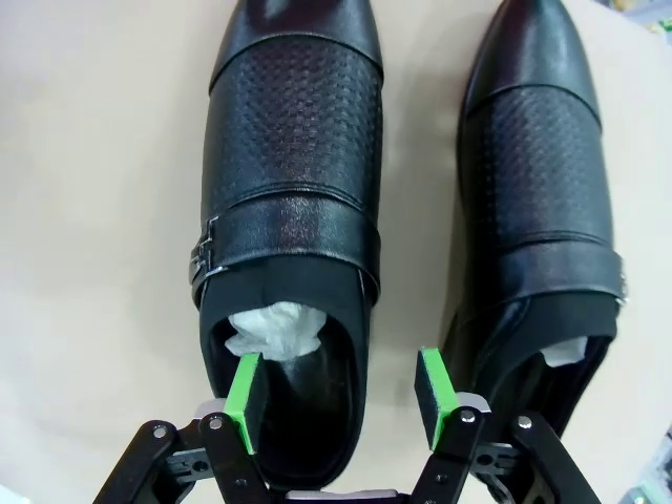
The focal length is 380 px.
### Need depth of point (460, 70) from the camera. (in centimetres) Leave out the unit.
18.9

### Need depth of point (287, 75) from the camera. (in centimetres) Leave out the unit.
14.4

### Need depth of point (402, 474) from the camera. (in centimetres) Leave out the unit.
27.3

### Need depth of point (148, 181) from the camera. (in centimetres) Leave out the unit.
20.6

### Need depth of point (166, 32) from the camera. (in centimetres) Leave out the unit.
18.0

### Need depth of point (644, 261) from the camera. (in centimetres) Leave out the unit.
22.0

